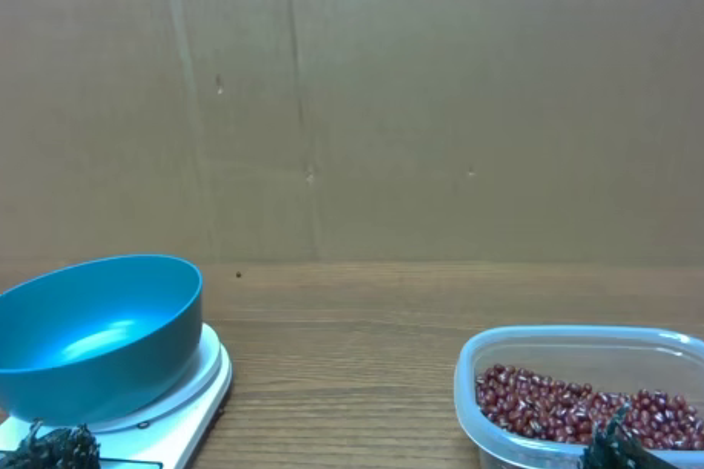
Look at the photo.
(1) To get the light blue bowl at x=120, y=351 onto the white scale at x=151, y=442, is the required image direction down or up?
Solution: Down.
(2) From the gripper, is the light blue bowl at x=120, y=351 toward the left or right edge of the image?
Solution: Left.
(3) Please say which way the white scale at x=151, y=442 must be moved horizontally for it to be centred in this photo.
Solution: Right.
